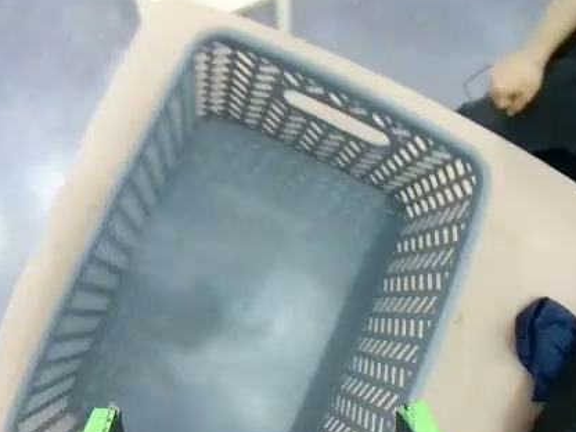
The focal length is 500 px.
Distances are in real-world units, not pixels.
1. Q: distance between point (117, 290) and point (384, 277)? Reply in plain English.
About 8.9 inches apart.
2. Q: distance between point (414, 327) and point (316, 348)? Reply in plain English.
About 4.1 inches apart.
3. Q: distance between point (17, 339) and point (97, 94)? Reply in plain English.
About 41.7 inches apart.
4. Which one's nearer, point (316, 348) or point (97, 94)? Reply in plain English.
Point (316, 348), I think.
